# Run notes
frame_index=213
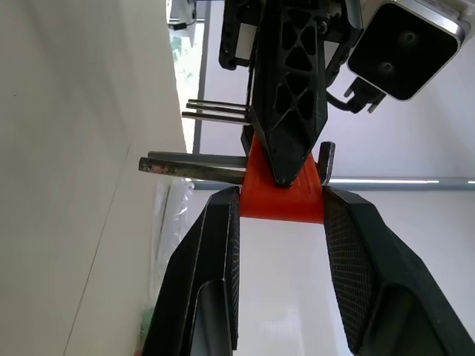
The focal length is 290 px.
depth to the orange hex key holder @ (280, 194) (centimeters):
9
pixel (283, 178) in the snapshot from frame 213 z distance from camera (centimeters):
10
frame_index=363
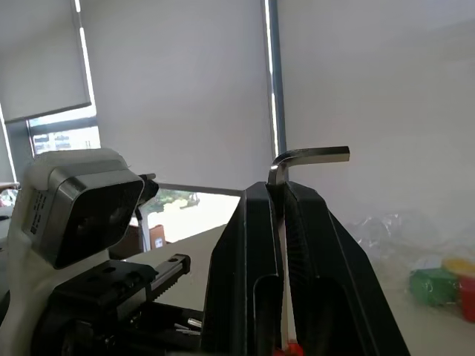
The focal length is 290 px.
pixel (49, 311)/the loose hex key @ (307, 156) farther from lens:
pixel (49, 311)
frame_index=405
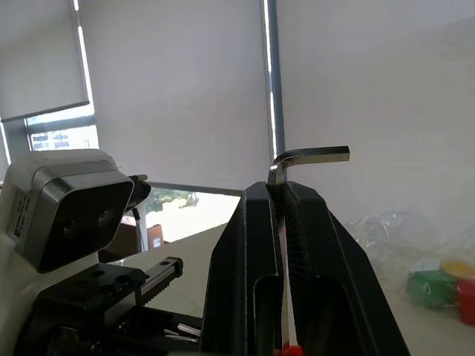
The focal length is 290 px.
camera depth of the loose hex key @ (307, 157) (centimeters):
10
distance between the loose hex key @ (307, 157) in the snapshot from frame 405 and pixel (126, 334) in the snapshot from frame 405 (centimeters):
10
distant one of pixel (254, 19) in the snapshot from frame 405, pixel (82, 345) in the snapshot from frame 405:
pixel (254, 19) in the snapshot from frame 405
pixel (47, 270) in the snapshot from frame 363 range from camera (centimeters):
12
